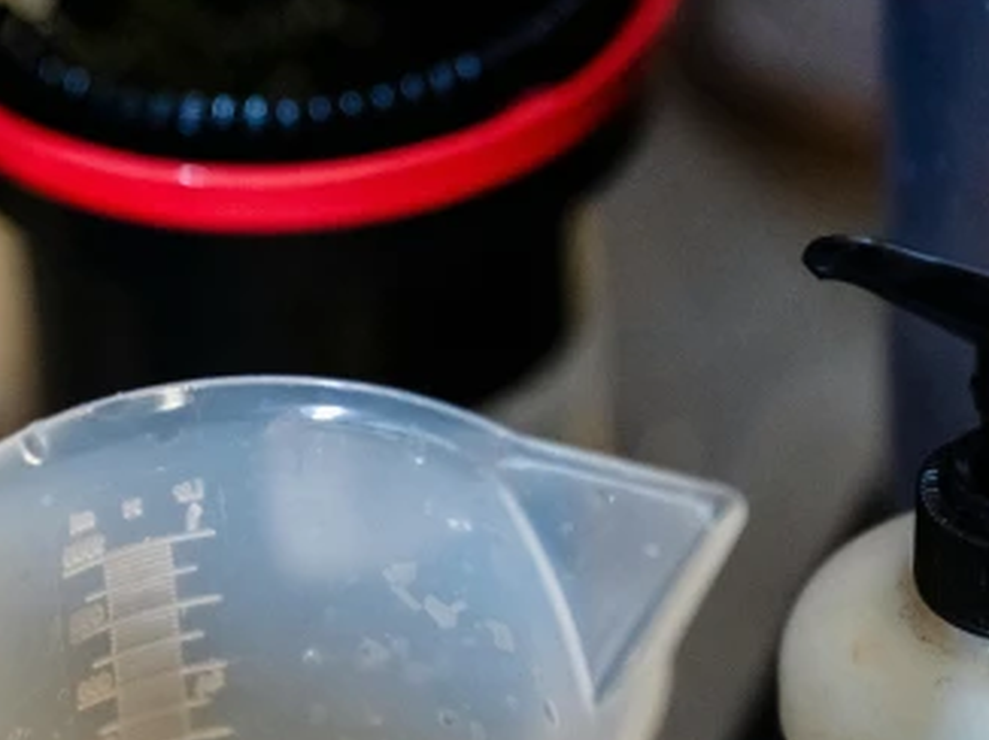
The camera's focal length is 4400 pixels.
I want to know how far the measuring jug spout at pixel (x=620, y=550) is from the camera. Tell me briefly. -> Estimated at 77.7 cm.
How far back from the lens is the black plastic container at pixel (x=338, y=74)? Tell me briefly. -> The black plastic container at pixel (x=338, y=74) sits about 98.2 cm away.
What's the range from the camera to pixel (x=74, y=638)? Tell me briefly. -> The camera is 80.8 cm from pixel (x=74, y=638).
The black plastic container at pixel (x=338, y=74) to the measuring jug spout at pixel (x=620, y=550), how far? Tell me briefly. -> Roughly 22.5 cm in a straight line.
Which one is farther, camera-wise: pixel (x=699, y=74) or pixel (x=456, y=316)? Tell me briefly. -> Probably pixel (x=699, y=74).
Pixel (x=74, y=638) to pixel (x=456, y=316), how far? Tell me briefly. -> About 16.0 cm.
